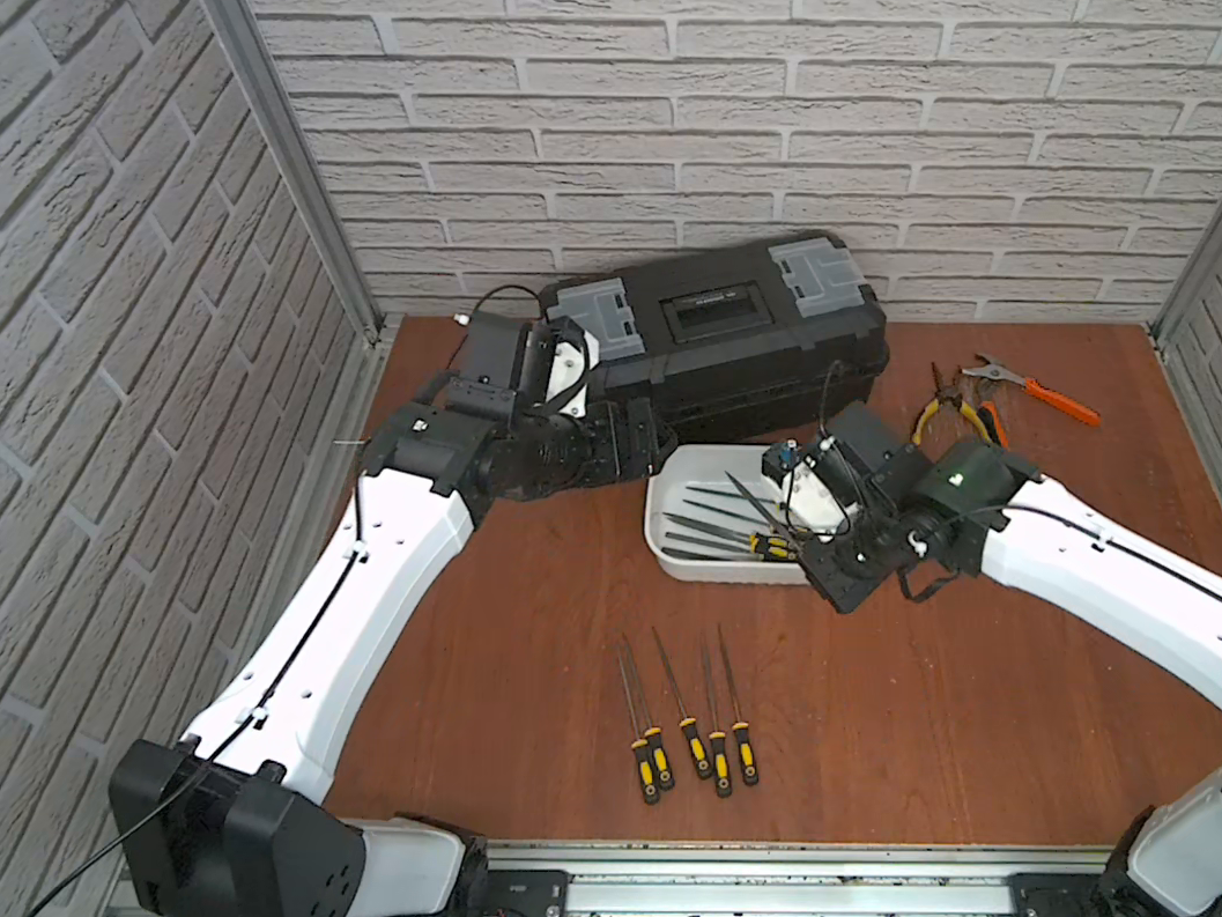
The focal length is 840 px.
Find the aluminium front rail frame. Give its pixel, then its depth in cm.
(933, 916), 77.1 cm
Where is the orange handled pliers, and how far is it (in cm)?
(986, 372), 116.1 cm
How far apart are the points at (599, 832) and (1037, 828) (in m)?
0.425
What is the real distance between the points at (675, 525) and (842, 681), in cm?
26.4
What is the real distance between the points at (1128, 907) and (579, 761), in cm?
50.4
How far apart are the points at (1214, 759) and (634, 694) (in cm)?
60.1
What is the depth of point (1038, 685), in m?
0.909
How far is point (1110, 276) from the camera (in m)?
1.214
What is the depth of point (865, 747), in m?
0.859
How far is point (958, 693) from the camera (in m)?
0.895
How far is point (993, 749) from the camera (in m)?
0.855
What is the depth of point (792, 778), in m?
0.837
